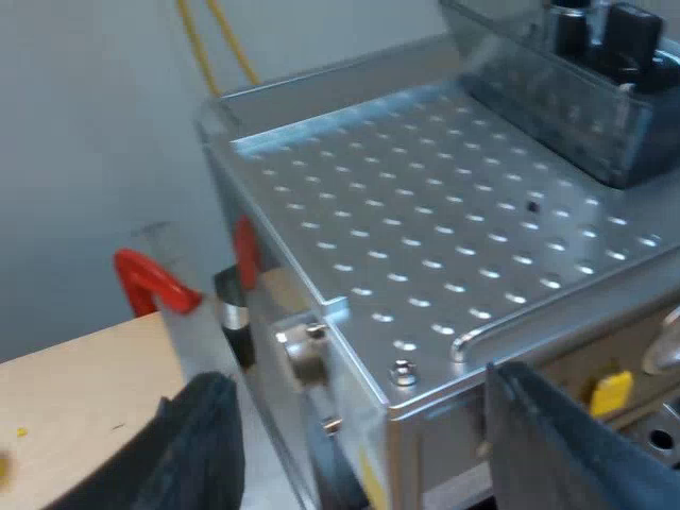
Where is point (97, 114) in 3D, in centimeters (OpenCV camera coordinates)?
(-26.9, -16.9, 69.6)

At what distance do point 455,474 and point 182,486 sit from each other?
0.683 feet

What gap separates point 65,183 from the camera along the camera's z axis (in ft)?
2.355

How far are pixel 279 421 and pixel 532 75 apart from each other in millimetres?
322

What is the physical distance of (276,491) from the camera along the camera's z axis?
0.504m

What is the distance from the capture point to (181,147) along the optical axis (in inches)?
29.98

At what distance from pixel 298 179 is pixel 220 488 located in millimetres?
252

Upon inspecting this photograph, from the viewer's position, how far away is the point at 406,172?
337 mm

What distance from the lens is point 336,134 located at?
373 millimetres

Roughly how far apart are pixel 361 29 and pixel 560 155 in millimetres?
533

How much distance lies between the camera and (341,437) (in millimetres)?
319

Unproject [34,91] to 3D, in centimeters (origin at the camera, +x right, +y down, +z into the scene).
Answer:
(-31.7, -18.1, 65.6)

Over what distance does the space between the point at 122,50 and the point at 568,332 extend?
59.0 cm

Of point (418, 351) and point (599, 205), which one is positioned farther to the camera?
point (599, 205)

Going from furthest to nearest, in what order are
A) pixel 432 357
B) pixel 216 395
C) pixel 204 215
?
pixel 204 215, pixel 432 357, pixel 216 395

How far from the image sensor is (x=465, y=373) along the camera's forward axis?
9.27 inches

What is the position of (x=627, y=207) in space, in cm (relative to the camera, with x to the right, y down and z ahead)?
(12.8, -2.9, 29.9)

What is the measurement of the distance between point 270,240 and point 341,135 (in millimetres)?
93

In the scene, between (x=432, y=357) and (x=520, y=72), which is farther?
(x=520, y=72)

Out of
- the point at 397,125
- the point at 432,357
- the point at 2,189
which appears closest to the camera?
the point at 432,357

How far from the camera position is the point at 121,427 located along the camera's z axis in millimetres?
619

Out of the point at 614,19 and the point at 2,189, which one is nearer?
the point at 614,19

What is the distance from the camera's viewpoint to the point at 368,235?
11.79 inches
